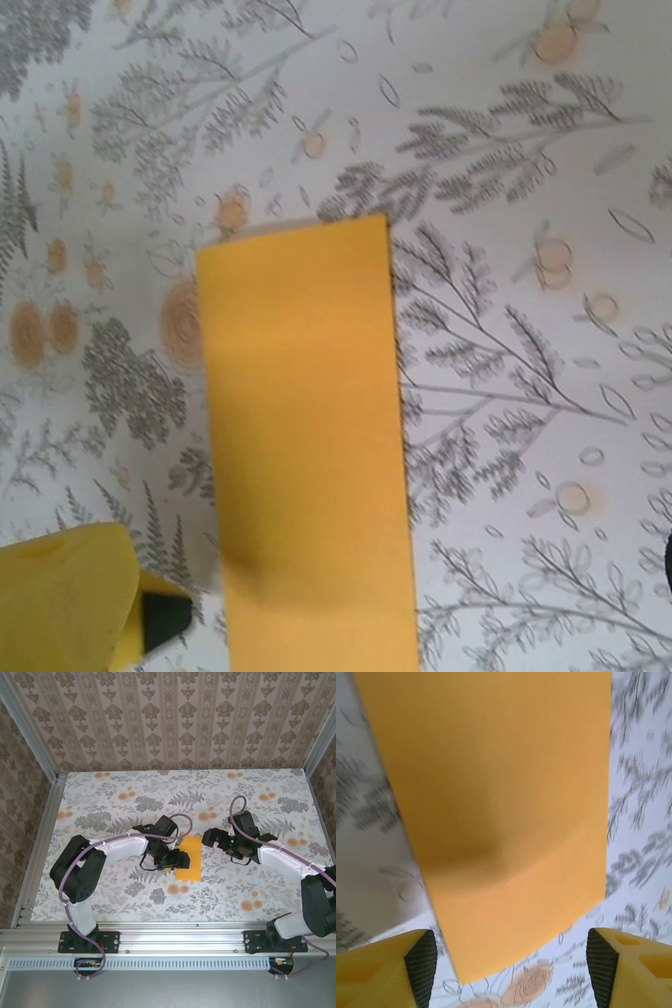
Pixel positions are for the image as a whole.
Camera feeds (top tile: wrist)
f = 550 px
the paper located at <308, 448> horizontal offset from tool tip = left 0.034 m
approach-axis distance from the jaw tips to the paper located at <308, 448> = 0.100 m
